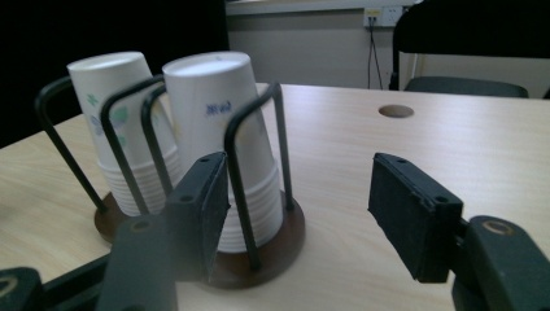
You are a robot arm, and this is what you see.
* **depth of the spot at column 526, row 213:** 232 mm
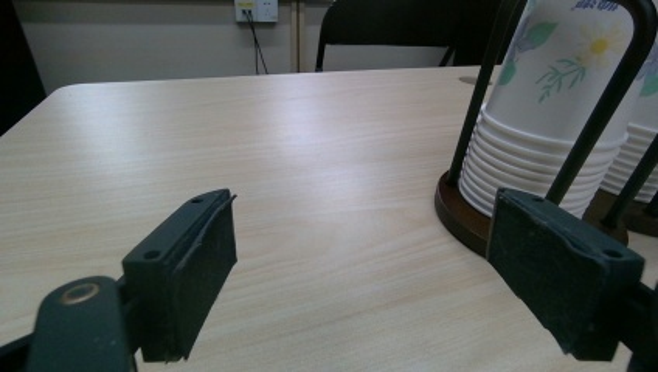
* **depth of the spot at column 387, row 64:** 1592 mm
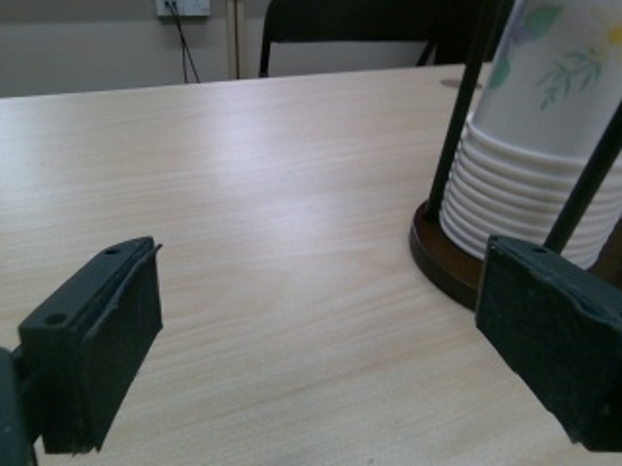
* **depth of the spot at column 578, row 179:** 150 mm
